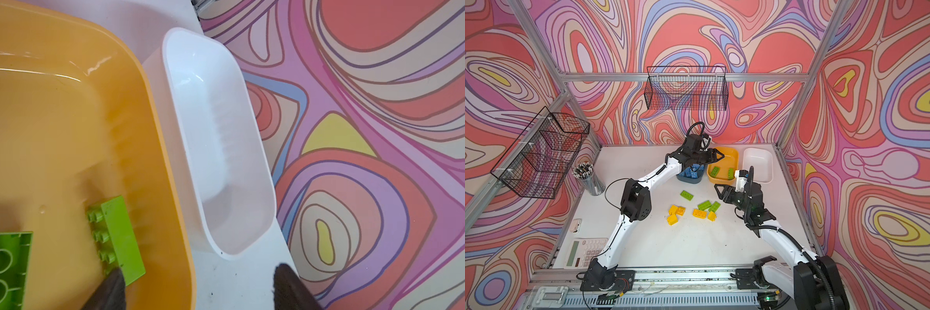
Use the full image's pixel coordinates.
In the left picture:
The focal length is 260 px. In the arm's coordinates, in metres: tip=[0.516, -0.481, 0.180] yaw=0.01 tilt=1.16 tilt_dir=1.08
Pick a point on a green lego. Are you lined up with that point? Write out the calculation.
Green lego: pixel (121, 236)
Where the gripper would land if lowered vertically: (32, 282)
Gap right in the image ≈ 0.048 m
Gap up in the image ≈ 0.030 m
Image right, in the arm's axes = (cos(yaw), sin(yaw)) = (cos(0.01), sin(0.01)) = (1.000, 0.010)
Image up, in the arm's axes = (-sin(yaw), cos(yaw)) = (-0.010, 1.000)
Move = gap right × image right + gap up × image up = 0.048 × (1.000, 0.010) + 0.030 × (-0.010, 1.000) = (0.048, 0.030) m
Target = tip + move = (0.516, -0.481) + (0.048, 0.030) = (0.564, -0.451) m
Length of the move = √(0.048² + 0.030²) = 0.057 m
Lined up (within 0.02 m)? 0.057 ≥ 0.02, so no
